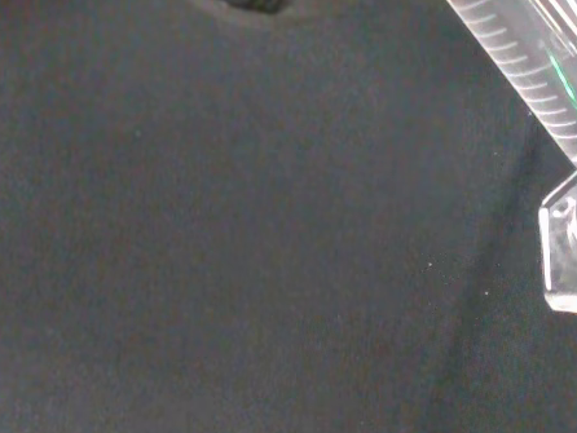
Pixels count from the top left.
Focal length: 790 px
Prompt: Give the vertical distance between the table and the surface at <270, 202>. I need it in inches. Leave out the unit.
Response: 0.0

